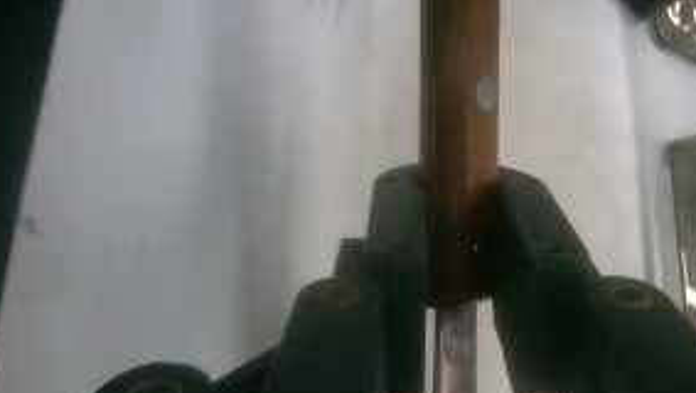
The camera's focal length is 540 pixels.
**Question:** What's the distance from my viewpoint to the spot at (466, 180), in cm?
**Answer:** 7.8 cm

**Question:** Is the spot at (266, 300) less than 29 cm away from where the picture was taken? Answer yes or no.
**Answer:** Yes

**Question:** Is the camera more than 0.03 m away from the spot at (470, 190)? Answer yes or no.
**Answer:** Yes

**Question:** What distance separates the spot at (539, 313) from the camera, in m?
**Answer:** 0.069 m

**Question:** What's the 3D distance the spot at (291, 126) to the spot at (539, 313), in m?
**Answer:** 0.090 m

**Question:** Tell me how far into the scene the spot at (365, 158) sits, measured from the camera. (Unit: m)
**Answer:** 0.153 m

